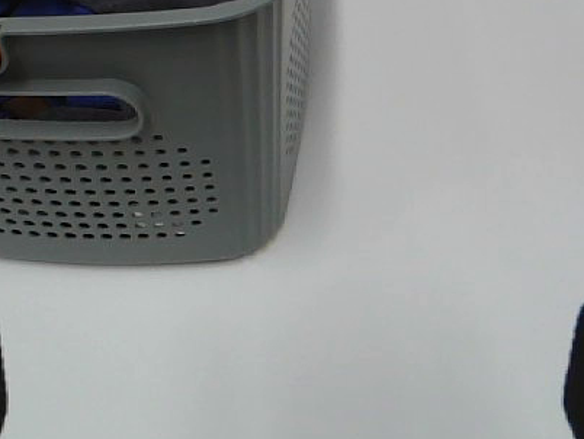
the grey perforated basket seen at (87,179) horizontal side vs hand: left
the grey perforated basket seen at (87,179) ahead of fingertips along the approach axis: 24 cm
